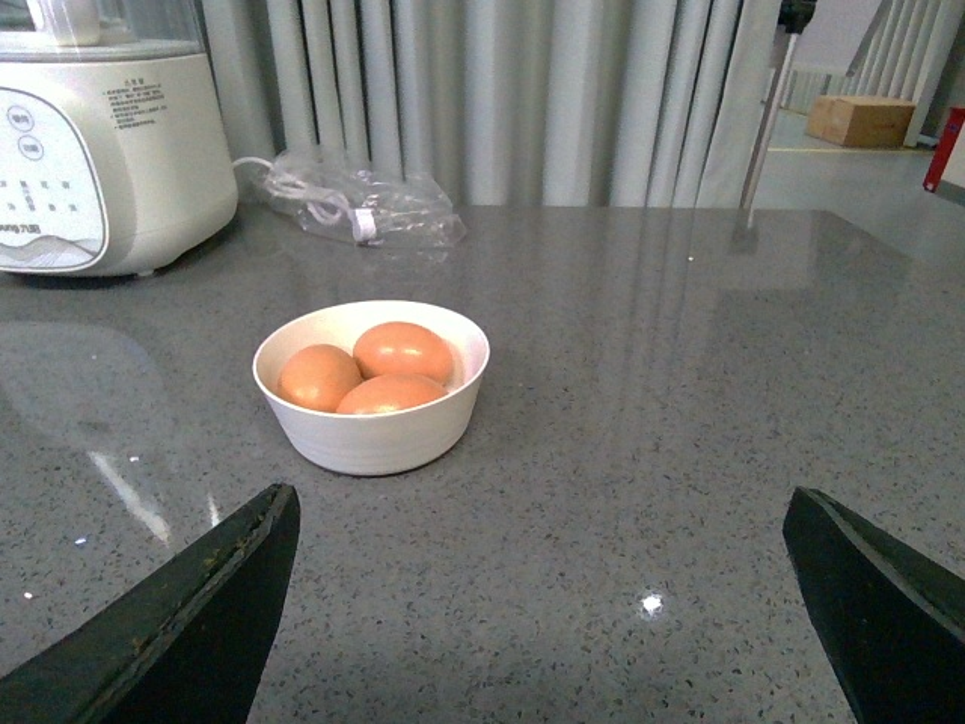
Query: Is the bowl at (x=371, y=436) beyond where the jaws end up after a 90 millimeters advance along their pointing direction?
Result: yes
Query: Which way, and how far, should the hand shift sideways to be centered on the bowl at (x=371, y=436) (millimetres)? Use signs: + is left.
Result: +58
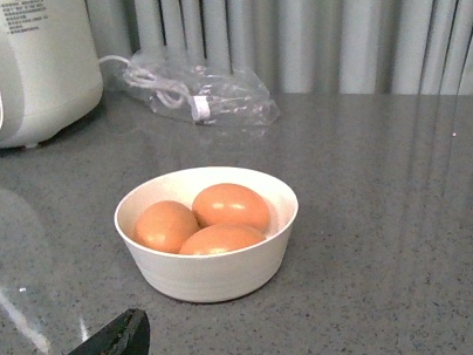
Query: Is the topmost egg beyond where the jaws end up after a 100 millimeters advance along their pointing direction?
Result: yes
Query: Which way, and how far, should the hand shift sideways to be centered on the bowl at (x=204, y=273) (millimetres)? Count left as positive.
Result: +59
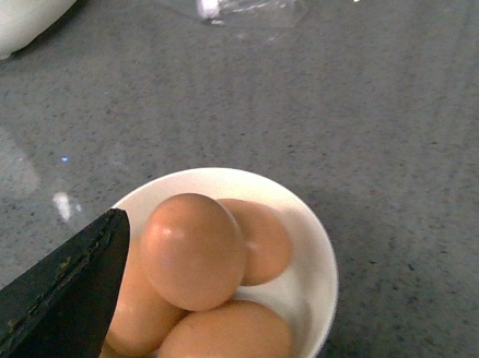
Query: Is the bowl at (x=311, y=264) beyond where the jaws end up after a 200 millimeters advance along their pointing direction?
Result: no
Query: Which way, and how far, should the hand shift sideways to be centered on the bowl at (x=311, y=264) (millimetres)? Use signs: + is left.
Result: -15
